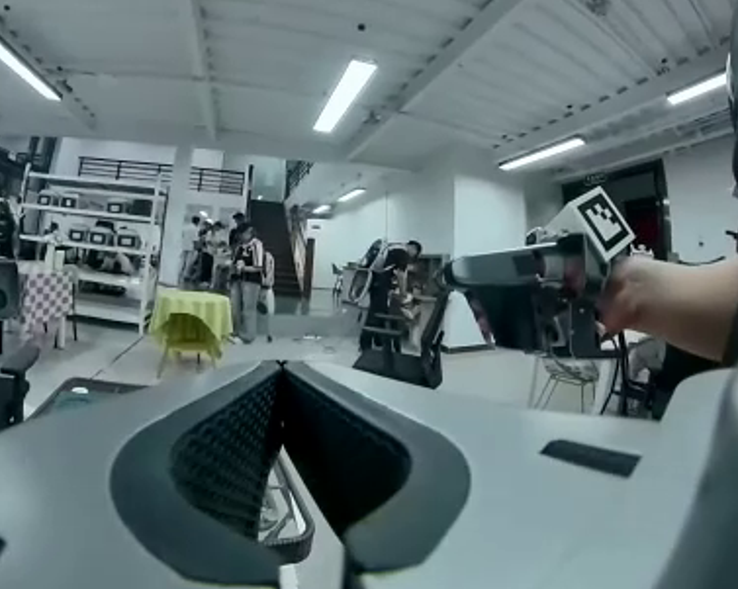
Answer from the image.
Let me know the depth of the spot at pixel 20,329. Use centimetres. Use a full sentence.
The range from the camera to the spot at pixel 20,329 is 132.7 centimetres.

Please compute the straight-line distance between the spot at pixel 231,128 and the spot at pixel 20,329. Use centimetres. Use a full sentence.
Between the spot at pixel 231,128 and the spot at pixel 20,329, the distance is 348.8 centimetres.

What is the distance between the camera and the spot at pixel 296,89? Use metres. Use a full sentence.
The depth of the spot at pixel 296,89 is 2.487 metres.

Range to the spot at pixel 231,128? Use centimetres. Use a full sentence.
Relative to the camera, the spot at pixel 231,128 sits at a depth of 333.4 centimetres.

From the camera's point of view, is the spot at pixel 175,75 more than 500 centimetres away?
no

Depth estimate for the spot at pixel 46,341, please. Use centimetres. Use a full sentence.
In camera coordinates, the spot at pixel 46,341 has a depth of 188.8 centimetres.

